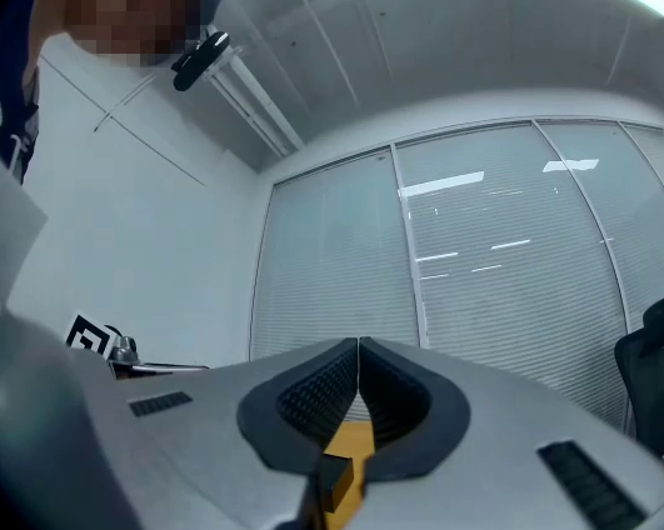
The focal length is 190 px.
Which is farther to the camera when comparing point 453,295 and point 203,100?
point 203,100

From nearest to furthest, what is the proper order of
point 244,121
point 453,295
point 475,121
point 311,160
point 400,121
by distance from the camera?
1. point 453,295
2. point 475,121
3. point 400,121
4. point 311,160
5. point 244,121

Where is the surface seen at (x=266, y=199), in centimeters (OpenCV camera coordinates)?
(-56.9, -55.3, 154.4)

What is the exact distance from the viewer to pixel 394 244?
0.952 metres

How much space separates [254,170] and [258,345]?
158.5cm

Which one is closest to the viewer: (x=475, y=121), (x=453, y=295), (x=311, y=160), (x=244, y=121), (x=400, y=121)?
(x=453, y=295)

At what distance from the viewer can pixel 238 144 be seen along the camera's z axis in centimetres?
155.0

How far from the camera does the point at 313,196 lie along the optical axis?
1.328m

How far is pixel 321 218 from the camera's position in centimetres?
123.1

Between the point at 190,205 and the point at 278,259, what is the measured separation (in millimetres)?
741

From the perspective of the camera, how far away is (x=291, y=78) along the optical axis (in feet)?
4.700

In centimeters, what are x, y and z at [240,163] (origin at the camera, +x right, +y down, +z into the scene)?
(-88.3, -93.3, 156.7)

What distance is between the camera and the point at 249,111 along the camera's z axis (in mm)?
1196

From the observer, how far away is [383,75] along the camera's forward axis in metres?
1.355

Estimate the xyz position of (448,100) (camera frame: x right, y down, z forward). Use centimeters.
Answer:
(89.4, -130.1, 99.8)

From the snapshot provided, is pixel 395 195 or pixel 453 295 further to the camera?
pixel 395 195

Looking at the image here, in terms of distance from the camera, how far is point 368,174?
115.8cm

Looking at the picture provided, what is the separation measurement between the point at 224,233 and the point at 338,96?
1837 millimetres

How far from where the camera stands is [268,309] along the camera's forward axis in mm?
1231

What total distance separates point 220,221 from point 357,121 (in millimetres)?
1398

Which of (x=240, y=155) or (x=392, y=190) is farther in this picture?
(x=240, y=155)

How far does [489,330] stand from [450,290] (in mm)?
250

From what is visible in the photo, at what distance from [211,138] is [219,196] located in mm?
553
